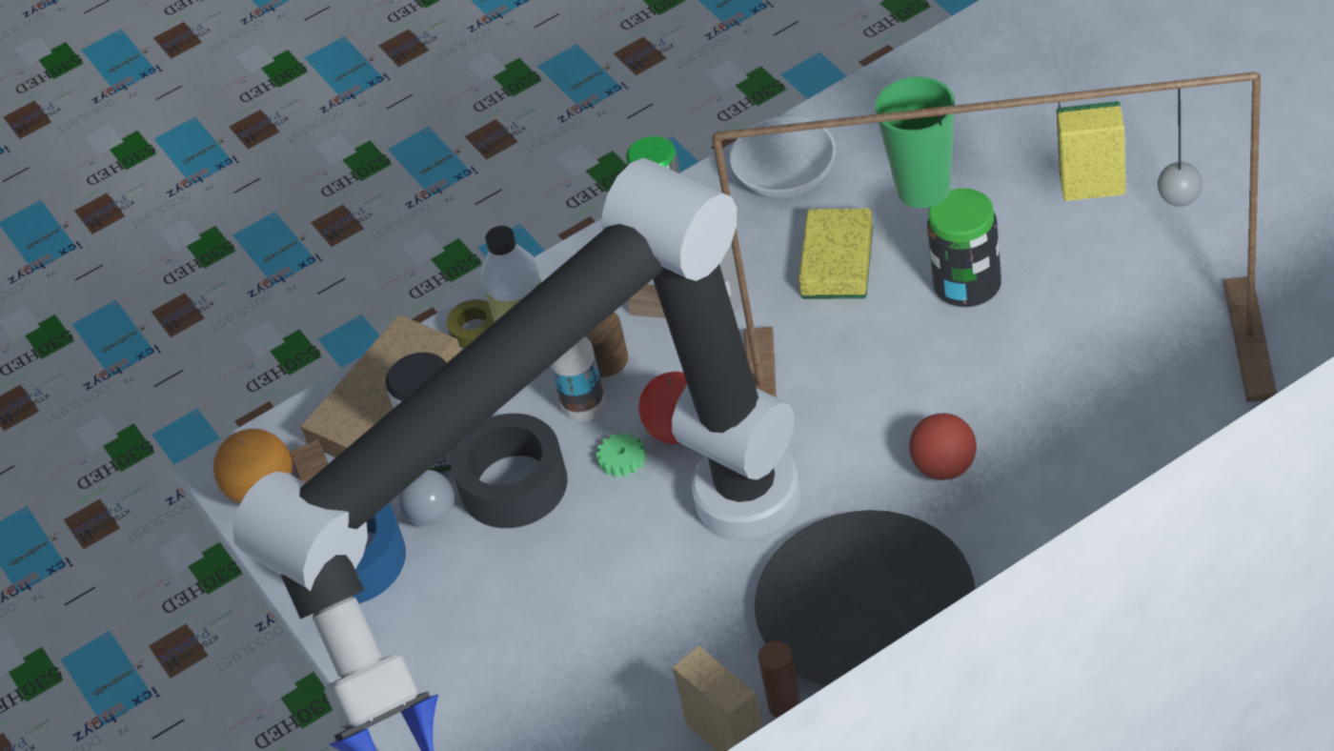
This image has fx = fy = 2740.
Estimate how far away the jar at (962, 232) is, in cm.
292.7
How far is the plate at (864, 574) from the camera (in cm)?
272.7
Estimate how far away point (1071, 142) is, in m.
2.52
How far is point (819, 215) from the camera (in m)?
2.94
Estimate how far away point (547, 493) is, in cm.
274.9
